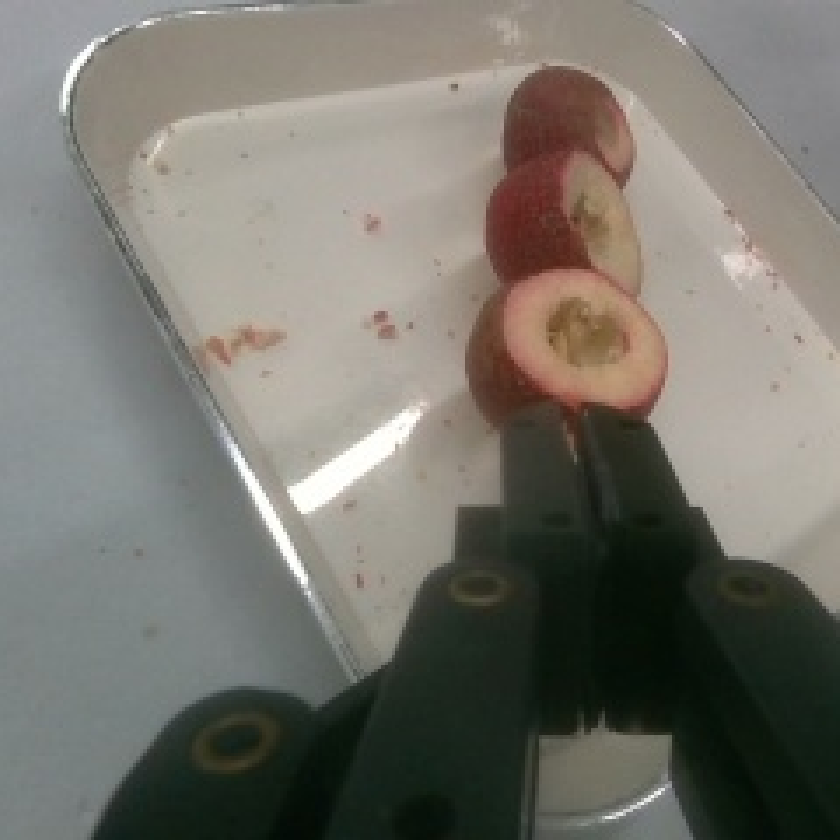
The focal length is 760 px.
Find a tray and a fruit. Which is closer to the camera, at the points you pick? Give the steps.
Tray: at (281, 131), depth ≈ 15.4 cm
Fruit: at (565, 344), depth ≈ 10.2 cm
Comparison: 10.2 < 15.4
Closer: fruit
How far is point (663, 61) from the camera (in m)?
0.19
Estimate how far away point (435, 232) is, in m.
0.16
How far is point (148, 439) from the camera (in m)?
0.12
